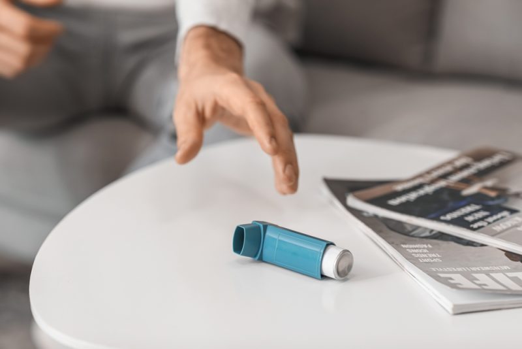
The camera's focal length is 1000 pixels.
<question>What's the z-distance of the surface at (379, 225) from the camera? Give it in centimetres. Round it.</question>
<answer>Roughly 79 cm.</answer>
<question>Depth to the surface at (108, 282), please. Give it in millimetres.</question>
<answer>Roughly 719 mm.</answer>
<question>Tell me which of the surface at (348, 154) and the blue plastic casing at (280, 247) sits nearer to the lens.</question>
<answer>The blue plastic casing at (280, 247).</answer>
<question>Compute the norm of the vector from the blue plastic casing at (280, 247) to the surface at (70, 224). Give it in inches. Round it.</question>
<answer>Roughly 7 in.</answer>
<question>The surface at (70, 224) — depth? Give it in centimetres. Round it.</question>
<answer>Roughly 80 cm.</answer>
